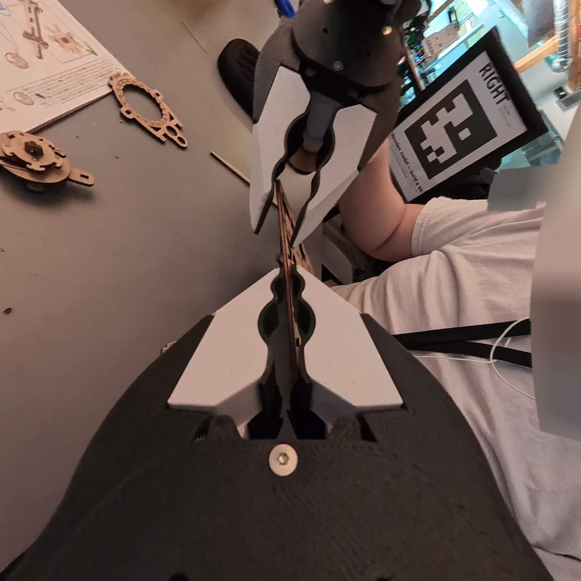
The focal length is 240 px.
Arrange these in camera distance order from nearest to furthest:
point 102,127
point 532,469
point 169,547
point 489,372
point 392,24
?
point 169,547 < point 392,24 < point 102,127 < point 532,469 < point 489,372

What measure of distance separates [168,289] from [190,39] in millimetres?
311

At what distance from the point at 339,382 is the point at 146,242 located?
17.9 centimetres

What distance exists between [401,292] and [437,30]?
6212 millimetres

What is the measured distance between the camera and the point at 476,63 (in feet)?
1.779

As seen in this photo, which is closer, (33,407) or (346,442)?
(346,442)

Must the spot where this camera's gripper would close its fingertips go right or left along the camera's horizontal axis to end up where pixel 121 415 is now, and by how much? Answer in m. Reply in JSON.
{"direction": "left", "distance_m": 0.043}

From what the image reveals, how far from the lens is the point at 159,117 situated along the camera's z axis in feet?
0.736

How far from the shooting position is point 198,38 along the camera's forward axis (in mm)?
297

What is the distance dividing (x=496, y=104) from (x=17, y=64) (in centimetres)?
78.6

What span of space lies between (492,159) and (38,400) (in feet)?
2.722

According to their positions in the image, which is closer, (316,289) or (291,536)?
(291,536)

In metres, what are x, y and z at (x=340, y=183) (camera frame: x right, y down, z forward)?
(0.032, -0.068, 0.155)

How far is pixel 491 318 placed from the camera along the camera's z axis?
270mm

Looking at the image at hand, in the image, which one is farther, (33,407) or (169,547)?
(33,407)

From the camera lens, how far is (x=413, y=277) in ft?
1.122

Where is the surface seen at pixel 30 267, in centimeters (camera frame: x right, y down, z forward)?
(-14.4, -1.3, 13.5)

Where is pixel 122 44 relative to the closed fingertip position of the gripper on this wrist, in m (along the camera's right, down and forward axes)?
(-0.149, -0.204, 0.064)

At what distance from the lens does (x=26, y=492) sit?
0.370 feet

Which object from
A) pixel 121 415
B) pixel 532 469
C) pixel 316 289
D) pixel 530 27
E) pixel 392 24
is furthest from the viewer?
pixel 530 27

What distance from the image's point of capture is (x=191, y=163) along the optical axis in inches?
9.28

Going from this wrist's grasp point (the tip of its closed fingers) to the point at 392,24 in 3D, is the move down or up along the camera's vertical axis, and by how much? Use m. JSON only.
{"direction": "up", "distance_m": 0.160}

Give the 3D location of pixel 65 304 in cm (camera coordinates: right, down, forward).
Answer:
(-13.0, 0.8, 14.1)

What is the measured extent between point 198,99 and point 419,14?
5328 mm

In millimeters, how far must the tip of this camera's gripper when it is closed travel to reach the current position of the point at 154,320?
104

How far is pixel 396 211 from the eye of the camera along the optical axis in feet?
1.253

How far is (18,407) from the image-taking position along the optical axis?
0.118 meters
